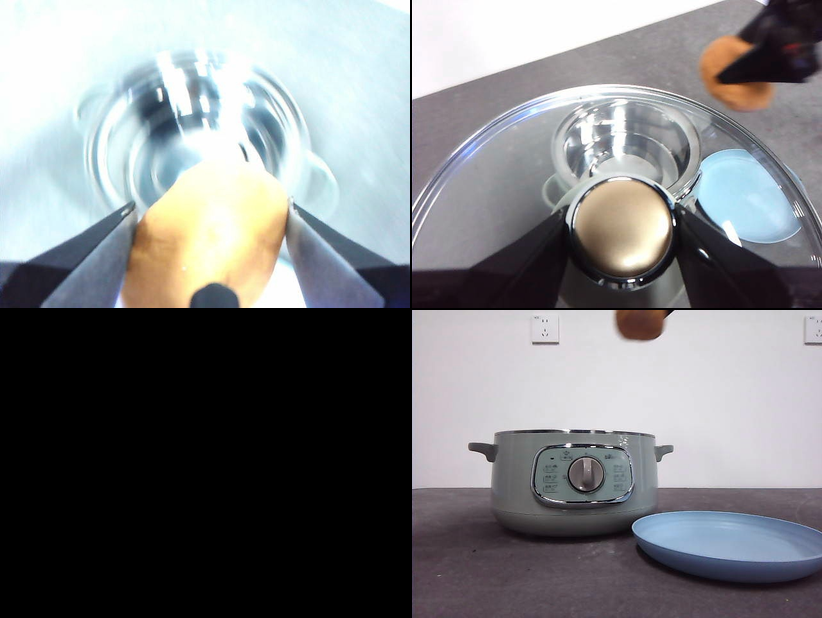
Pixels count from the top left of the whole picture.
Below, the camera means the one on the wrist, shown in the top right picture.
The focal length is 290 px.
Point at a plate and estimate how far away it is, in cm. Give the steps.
Pixel: (745, 199)
Edge pixels: (708, 156), (776, 242)
Span in the image = sqrt((776 - 708)^2 + (242 - 156)^2) = 110 px
Actual span: about 19.4 cm
Distance = focal length * actual span / span in the image = 290 * 19.4 / 110 = 51.1 cm
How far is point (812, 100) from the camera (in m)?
0.727
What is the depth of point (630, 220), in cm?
10.5
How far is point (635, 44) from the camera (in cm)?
89.0
